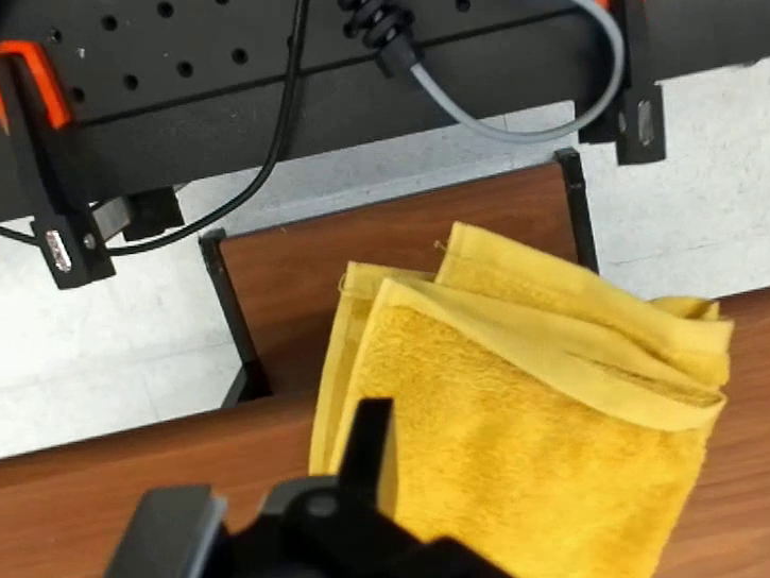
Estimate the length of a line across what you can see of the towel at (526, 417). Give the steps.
True size ≈ 17.9 cm
Edge pixels: (328, 354), (699, 472)
Size in the image = √((699 − 328)² + (472 − 354)²) = 389 px
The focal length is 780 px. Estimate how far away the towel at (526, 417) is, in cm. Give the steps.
Distance from the camera = focal length × true size ÷ size in the image = 780 × 17.9 ÷ 389 = 35.9 cm
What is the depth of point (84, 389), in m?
1.153
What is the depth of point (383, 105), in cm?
36.9
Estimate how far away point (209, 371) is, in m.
1.151
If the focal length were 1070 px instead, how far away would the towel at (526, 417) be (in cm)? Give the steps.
Distance from the camera = focal length × true size ÷ size in the image = 1070 × 17.9 ÷ 389 = 49.2 cm
